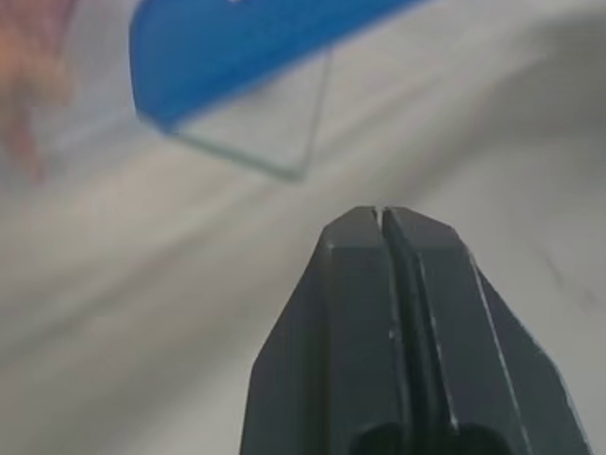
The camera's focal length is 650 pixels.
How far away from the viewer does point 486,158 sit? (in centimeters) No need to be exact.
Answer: 24 cm
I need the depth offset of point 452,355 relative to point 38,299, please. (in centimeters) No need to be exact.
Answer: -10 cm
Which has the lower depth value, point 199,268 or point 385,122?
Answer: Point 199,268
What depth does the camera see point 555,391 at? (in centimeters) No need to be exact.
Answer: 6 cm
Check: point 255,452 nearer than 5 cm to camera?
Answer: No
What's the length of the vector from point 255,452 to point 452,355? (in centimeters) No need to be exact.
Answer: 2 cm
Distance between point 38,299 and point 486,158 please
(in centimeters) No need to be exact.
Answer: 16 cm
